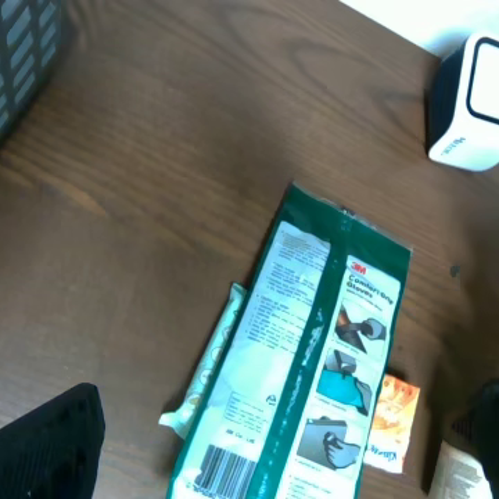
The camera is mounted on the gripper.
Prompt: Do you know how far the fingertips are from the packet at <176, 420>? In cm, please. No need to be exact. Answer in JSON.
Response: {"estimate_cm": 28}

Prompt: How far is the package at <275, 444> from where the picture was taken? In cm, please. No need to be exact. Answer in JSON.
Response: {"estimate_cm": 33}

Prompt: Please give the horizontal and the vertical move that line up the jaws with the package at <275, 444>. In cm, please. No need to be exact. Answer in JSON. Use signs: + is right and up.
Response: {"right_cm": -1, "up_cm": -20}

